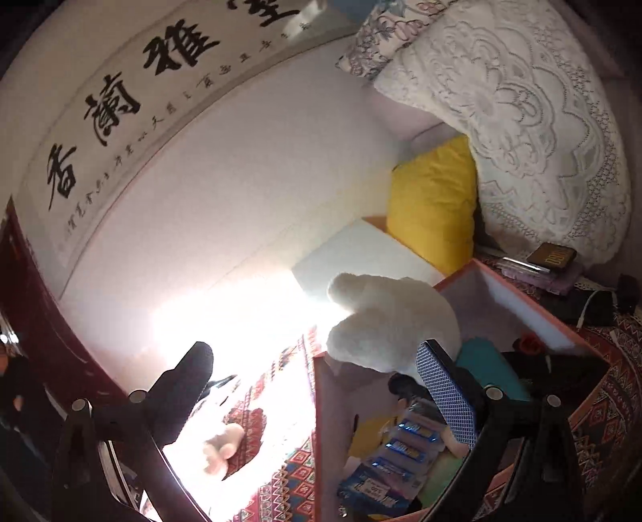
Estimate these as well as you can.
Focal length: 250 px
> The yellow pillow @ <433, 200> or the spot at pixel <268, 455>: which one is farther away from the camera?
It's the yellow pillow @ <433, 200>.
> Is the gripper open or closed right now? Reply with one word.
Open
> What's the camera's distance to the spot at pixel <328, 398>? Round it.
The camera is 0.36 m from the spot at pixel <328, 398>.
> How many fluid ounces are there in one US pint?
One US pint contains 16 US fluid ounces.
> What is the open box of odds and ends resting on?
A patterned red textile
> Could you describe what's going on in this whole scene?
A black gripper reaches toward an open box holding assorted items, including a pack of batteries, with a fluffy white object at its edge. The box sits on a patterned red textile, with cushions nearby and a scroll of Chinese calligraphy on the pale wall. A bright light glares off the wall and the textile on the left.
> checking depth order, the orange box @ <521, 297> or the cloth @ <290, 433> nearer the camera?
The orange box is closest.
